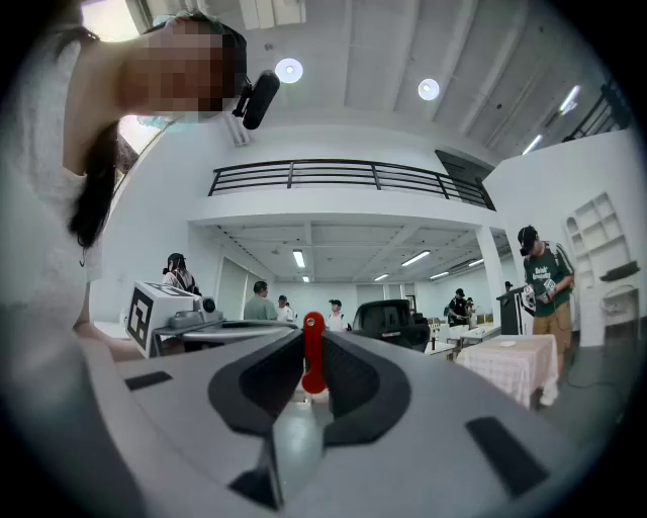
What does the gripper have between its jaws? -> It has a slim red object with rounded ends between its jaws.
How far is the point at pixel (313, 354) from me, looking through this camera in cm? A rough figure will do. -> 10 centimeters
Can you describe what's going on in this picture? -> A wide-angle view from a gripper shows a red object between its jaws in a bright white room with a railed balcony, where several people stand among tables and equipment.
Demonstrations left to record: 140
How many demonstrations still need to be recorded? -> There are 140 demonstrations left to record.
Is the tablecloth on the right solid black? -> No, it is a light-coloured checked cloth.
please estimate depth for the spot at pixel (259, 241)
(Unit: cm) A rough figure will do. -> 332 centimeters
depth from camera for the spot at pixel (384, 210)
(Unit: cm) A rough figure will do. -> 206 centimeters
